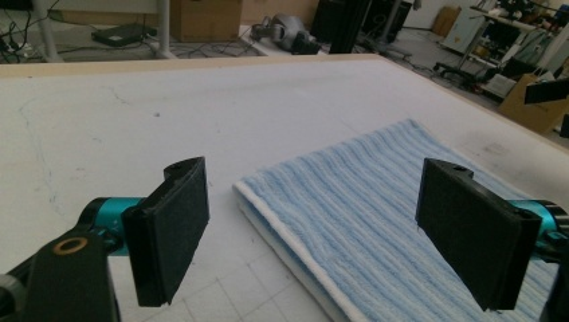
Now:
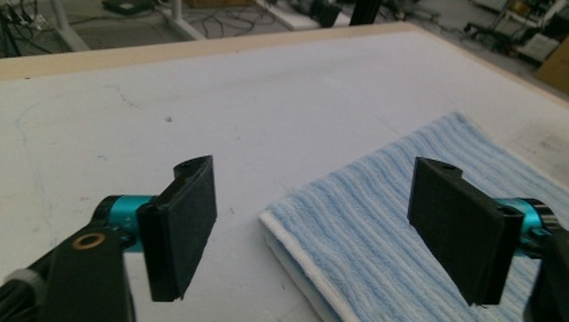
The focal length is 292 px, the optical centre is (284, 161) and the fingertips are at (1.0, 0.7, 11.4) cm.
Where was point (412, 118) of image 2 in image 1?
[371, 122]
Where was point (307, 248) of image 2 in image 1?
[274, 209]
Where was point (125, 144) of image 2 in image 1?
[117, 131]
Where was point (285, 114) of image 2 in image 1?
[260, 115]
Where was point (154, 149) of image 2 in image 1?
[144, 136]
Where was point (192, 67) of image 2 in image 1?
[179, 77]
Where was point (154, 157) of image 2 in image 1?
[143, 142]
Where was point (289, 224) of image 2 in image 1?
[258, 190]
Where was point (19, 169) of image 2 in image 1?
[22, 145]
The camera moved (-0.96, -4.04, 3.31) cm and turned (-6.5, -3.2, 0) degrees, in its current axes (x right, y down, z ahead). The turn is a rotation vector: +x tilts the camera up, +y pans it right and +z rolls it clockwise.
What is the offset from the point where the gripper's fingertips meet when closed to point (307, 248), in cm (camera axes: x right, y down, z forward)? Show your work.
Same point in image 1: (274, 209)
Lens distortion: small
Corrected for the turn = (274, 209) rotated by (6.5, 3.2, 0) degrees = (290, 175)
Disparity in y = 175 - 248 = -73 px
Pixels from centre = 175 - 161 = 14 px
Depth = (focal length * move down - pixels from centre * move ahead) / disparity = (292 * (-4.04) - 14 * 3.31) / (-73) = (-1179.68 - 46.34) / (-73) = -1226.02 / (-73) = 16.8 cm
Right of the camera = (x - centre x) * depth / focal length = (307 - 284) * 16.8 / 292 = 1.3 cm
Down from the camera = (y - centre y) * depth / focal length = (248 - 161) * 16.8 / 292 = 5.0 cm
From the fingertips = (right, down, depth) - fingertips = (1.3, 5.0, 16.8) - (1.0, 0.7, 11.4) = (0.3, 4.3, 5.4) cm
Is that point where the fingertips would close? no
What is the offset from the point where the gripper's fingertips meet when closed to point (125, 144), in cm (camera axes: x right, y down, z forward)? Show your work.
Same point in image 1: (117, 131)
Lens distortion: small
Corrected for the turn = (117, 131) rotated by (6.5, 3.2, 0) degrees = (135, 98)
Disparity in y = 98 - 144 = -46 px
Pixels from centre = 98 - 161 = -63 px
Depth = (focal length * move down - pixels from centre * move ahead) / disparity = (292 * (-4.04) - (-63) * 3.31) / (-46) = (-1179.68 - (-208.53)) / (-46) = -971.15 / (-46) = 21.1 cm
Right of the camera = (x - centre x) * depth / focal length = (125 - 284) * 21.1 / 292 = -11.5 cm
Down from the camera = (y - centre y) * depth / focal length = (144 - 161) * 21.1 / 292 = -1.2 cm
From the fingertips = (right, down, depth) - fingertips = (-11.5, -1.2, 21.1) - (1.0, 0.7, 11.4) = (-12.5, -1.9, 9.7) cm
Is that point where the fingertips would close? no
